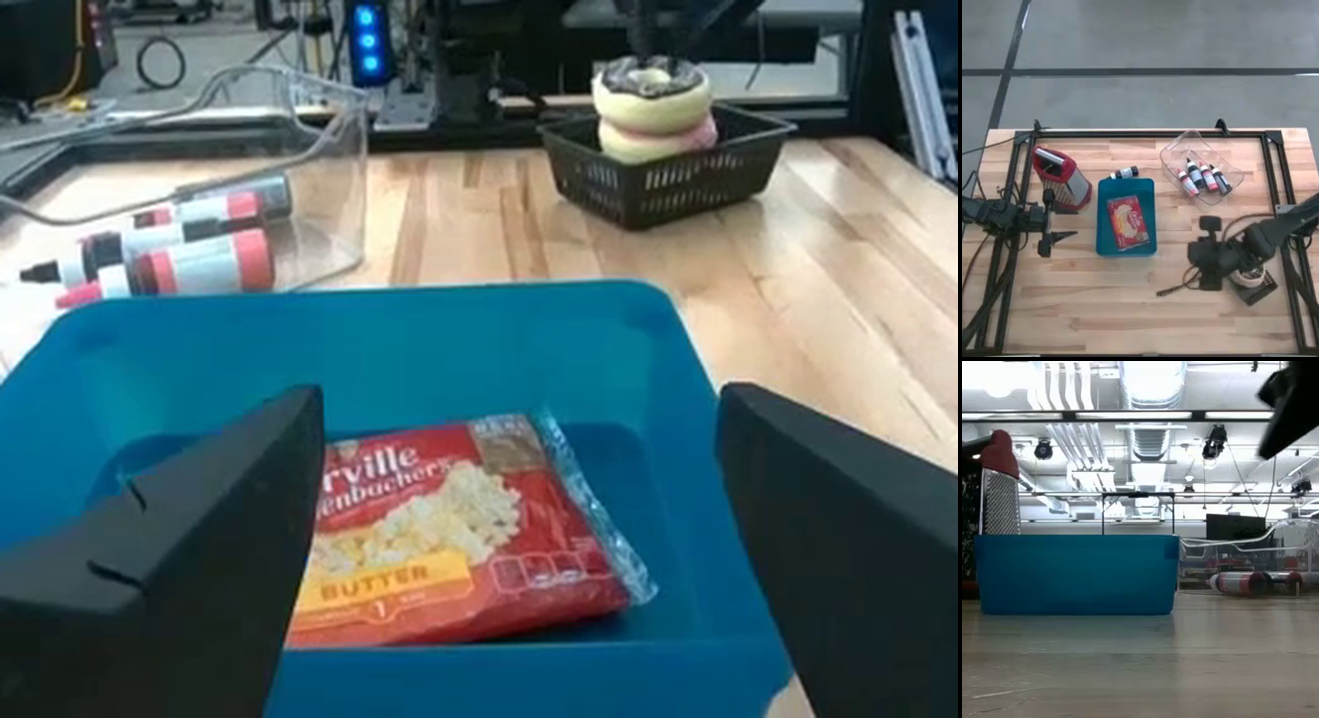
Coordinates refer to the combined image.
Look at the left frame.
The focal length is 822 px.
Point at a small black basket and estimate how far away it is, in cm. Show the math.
Location: (686, 185)
Opposite edges: (551, 176), (774, 163)
Span in the image = √((774 - 551)² + (176 - 163)²) = 223 px
Actual span ≈ 15.7 cm
Distance = focal length × actual span / span in the image = 822 × 15.7 / 223 = 57.9 cm
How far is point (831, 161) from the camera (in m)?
0.67
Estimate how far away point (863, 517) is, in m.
0.07
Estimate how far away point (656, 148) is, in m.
0.56
